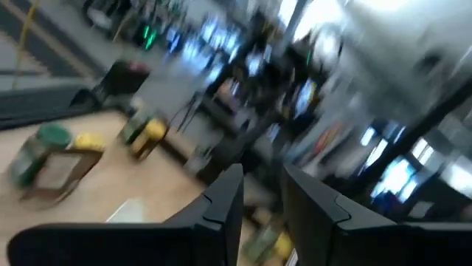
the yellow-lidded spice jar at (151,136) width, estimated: 4.8 cm
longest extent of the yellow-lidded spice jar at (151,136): 11.7 cm
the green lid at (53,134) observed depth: 35.8 cm
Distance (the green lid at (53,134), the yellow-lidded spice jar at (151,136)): 25.5 cm
